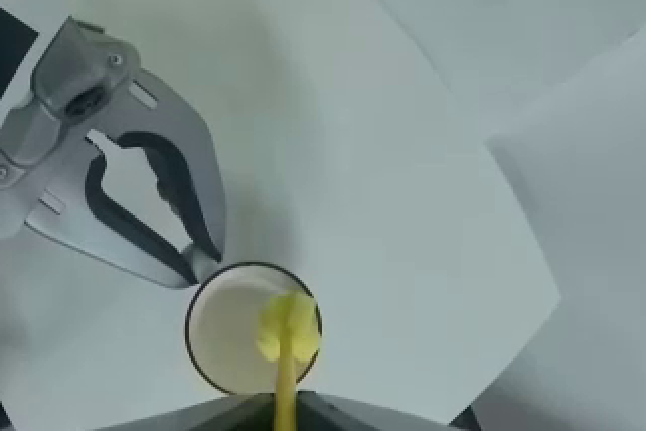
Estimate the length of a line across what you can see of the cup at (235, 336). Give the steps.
Actual span ~ 7.7 cm
Edge pixels: (216, 386), (264, 263)
Span in the image = sqrt((264 - 216)**2 + (386 - 263)**2) = 132 px
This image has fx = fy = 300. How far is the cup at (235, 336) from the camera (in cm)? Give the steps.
Distance = focal length * actual span / span in the image = 300 * 7.7 / 132 = 17.5 cm
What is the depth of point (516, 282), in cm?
31.7
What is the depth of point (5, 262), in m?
0.225
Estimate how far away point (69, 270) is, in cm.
23.7
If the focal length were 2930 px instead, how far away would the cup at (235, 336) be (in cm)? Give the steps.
Distance = focal length * actual span / span in the image = 2930 * 7.7 / 132 = 170.9 cm
